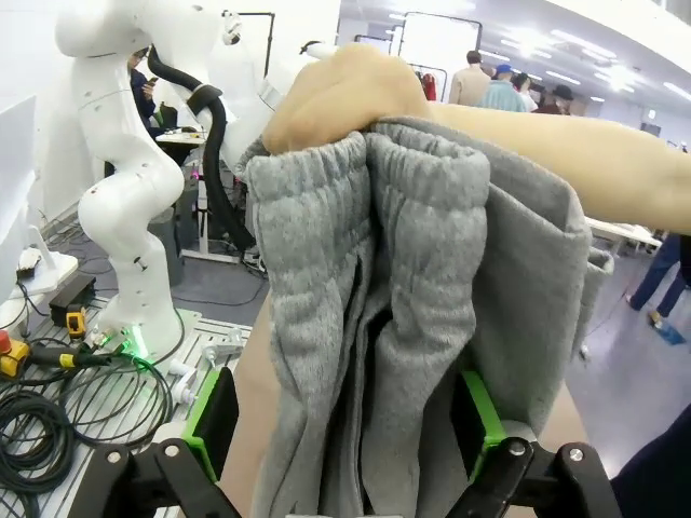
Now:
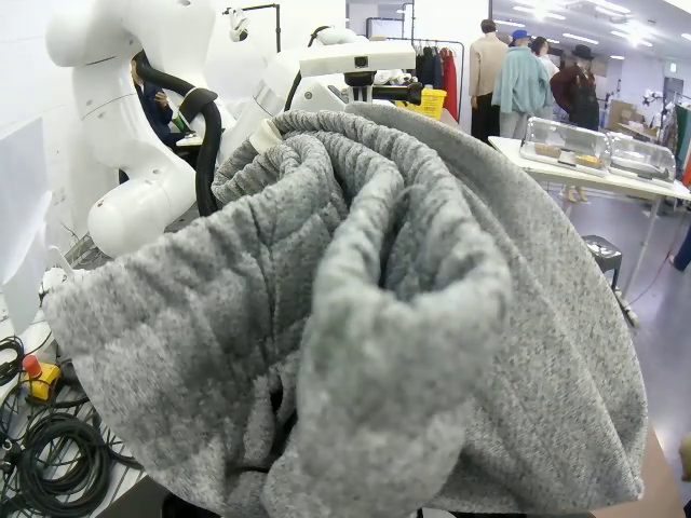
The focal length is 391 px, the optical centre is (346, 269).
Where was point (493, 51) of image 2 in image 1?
[476, 82]
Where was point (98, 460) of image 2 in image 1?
[63, 439]
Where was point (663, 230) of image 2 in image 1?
[622, 269]
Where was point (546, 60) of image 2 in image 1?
[526, 97]
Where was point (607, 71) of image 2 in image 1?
[585, 112]
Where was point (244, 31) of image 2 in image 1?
[237, 36]
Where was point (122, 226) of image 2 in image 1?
[111, 214]
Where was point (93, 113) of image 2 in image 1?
[90, 105]
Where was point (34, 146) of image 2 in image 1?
[25, 123]
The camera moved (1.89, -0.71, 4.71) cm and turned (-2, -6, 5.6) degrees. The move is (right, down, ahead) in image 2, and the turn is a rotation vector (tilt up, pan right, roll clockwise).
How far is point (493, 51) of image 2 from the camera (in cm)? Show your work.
In image 1: (476, 82)
Lens distortion: too large to triangulate
Depth ≈ 326.2 cm
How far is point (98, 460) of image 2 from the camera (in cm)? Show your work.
In image 1: (63, 439)
Lens distortion: too large to triangulate
Depth ≈ 52.5 cm
